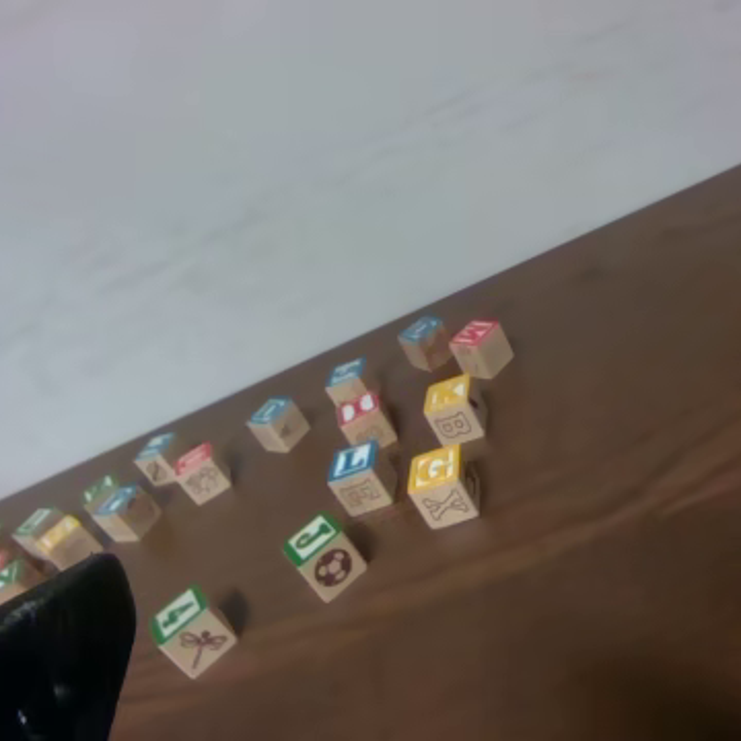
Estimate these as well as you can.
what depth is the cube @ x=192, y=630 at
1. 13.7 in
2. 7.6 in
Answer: 1.
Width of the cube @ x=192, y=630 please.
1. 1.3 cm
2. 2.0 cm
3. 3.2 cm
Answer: 3.
